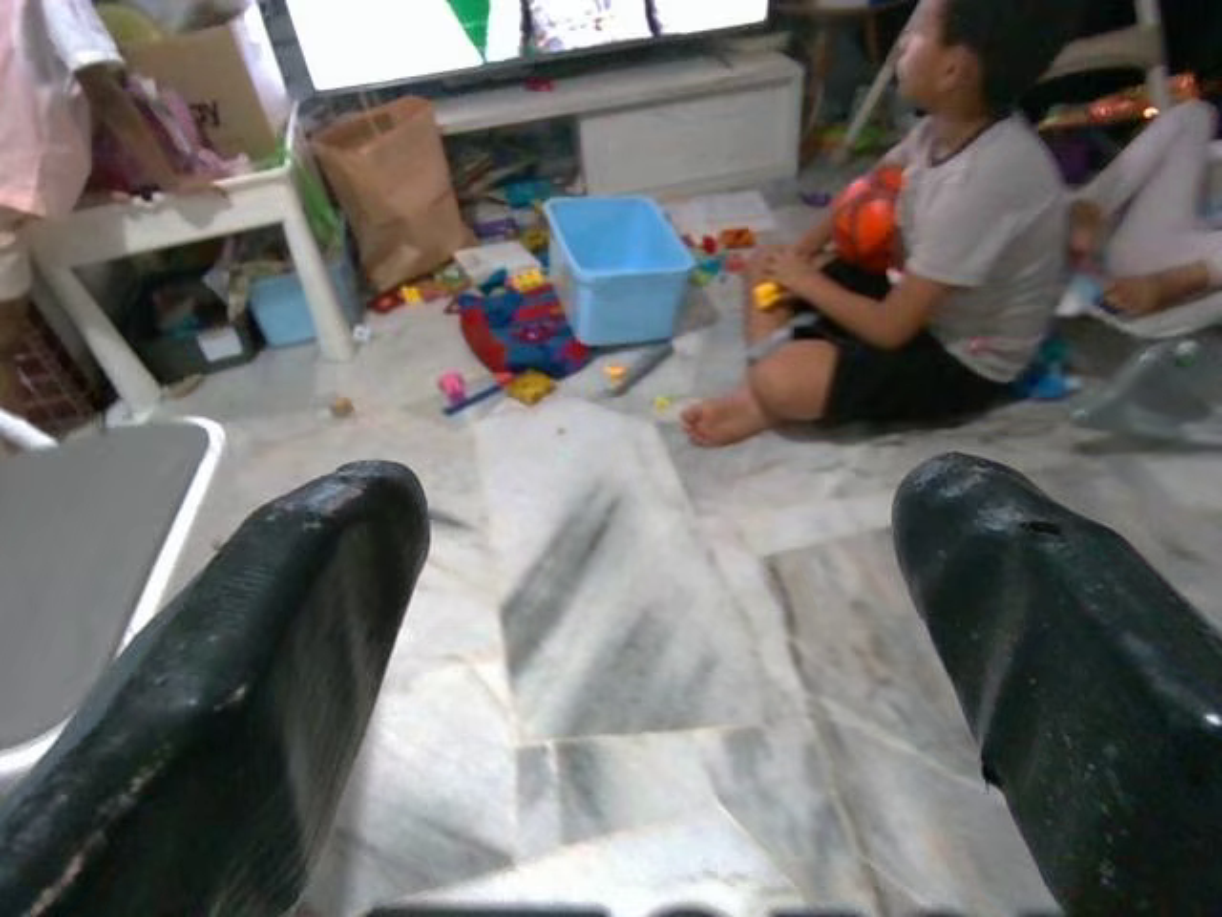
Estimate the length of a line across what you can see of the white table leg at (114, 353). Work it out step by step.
Physical size ≈ 29.4 cm
Opposite edges: (57, 267), (152, 410)
Apparent size = sqrt((152 - 57)^2 + (410 - 267)^2) = 172 px
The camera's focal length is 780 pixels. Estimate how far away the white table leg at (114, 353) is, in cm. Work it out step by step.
Distance = focal length * physical size / apparent size = 780 * 29.4 / 172 = 133.3 cm
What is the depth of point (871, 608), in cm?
101.3
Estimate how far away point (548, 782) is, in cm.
87.8
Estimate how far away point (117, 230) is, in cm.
128.5
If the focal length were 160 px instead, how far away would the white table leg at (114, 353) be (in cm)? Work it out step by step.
Distance = focal length * physical size / apparent size = 160 * 29.4 / 172 = 27.3 cm
